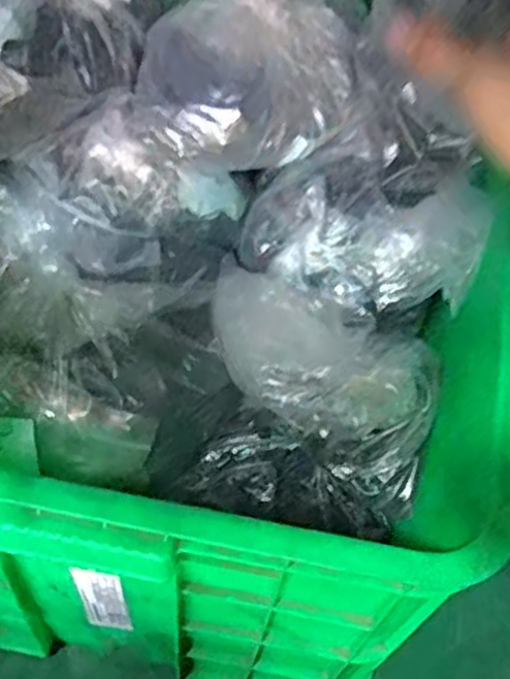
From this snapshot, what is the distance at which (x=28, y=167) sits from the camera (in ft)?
1.87

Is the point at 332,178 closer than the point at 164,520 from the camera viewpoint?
No

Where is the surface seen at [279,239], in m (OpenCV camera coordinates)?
(0.018, -0.073, 0.595)

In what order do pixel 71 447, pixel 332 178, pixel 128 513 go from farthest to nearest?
pixel 332 178 → pixel 71 447 → pixel 128 513

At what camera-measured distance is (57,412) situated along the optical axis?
0.52 m

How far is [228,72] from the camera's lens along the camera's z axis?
0.55 meters

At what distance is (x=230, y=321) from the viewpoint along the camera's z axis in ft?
1.88

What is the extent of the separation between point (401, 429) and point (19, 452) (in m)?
0.27

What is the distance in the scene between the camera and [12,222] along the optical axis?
563mm

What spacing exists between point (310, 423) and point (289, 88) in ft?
0.77

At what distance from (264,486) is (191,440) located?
0.213 ft

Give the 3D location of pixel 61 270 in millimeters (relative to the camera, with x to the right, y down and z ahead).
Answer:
(-138, -47, 546)

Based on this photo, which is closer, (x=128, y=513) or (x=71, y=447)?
(x=128, y=513)

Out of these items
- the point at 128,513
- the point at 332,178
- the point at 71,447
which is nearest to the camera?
the point at 128,513

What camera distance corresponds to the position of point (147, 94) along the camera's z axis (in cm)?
56.2

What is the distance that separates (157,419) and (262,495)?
95mm

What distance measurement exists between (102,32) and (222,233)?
0.16 meters

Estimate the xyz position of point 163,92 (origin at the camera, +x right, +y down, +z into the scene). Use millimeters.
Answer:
(-64, -167, 559)

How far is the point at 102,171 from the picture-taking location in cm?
56.1

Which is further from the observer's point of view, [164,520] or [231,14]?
[231,14]

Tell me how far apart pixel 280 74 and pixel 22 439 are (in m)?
0.31

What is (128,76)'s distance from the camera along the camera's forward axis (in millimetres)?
578

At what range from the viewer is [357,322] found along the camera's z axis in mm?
585
